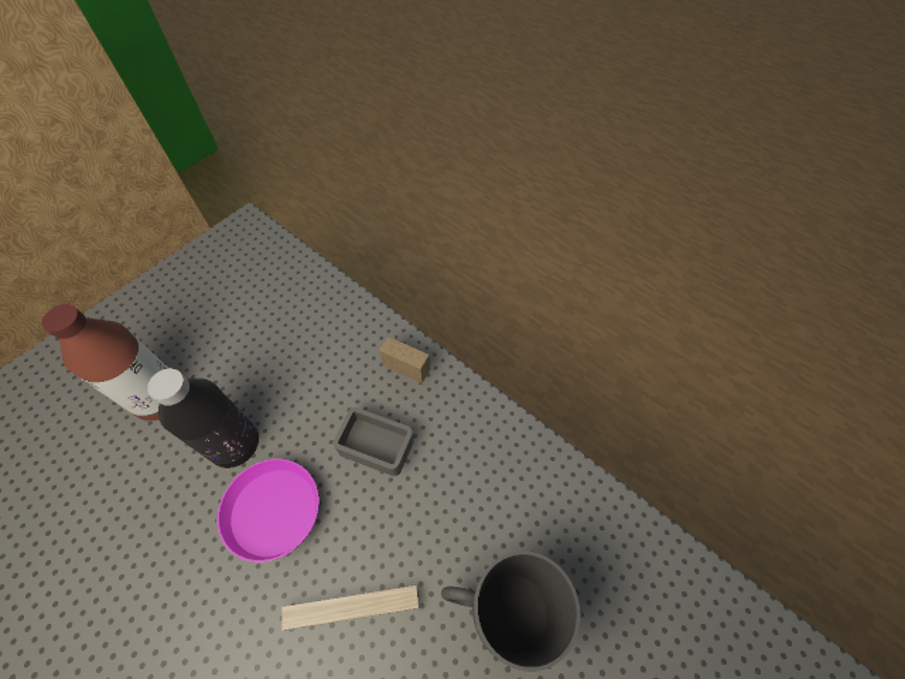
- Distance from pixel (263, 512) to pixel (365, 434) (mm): 134mm
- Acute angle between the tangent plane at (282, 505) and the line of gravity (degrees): 90°
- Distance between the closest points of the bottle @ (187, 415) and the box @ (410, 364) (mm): 165mm
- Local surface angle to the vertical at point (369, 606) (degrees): 89°
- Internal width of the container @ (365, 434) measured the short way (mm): 41mm
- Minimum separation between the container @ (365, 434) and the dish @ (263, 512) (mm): 37mm
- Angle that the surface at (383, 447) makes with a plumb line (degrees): 90°
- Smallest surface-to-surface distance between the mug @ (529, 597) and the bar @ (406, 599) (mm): 35mm
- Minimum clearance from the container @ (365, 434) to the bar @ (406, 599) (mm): 114mm
